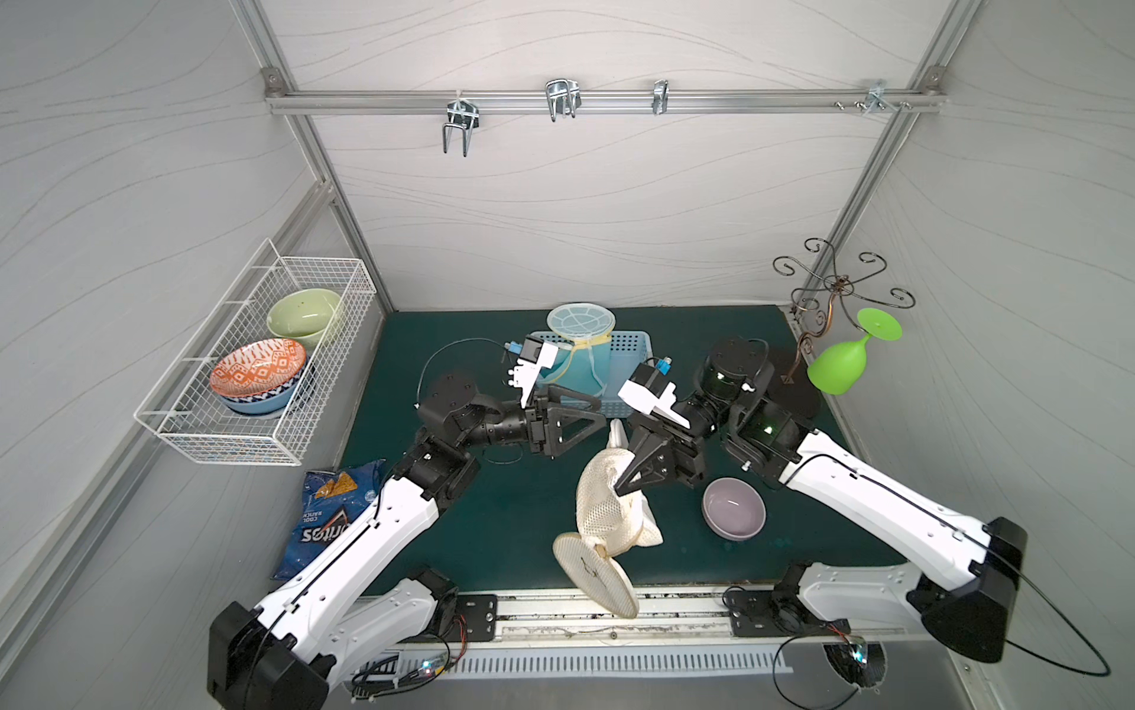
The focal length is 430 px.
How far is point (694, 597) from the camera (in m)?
0.788
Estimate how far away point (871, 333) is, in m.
0.735
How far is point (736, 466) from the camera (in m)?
0.510
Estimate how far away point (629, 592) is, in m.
0.606
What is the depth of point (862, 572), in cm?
57.3
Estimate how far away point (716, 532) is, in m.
0.804
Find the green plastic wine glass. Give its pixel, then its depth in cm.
(839, 367), 81.5 cm
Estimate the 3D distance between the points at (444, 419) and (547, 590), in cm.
47.3
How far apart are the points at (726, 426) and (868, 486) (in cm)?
15.5
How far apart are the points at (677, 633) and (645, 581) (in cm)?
9.2
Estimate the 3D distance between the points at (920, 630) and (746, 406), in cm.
31.0
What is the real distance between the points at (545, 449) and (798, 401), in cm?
74.5
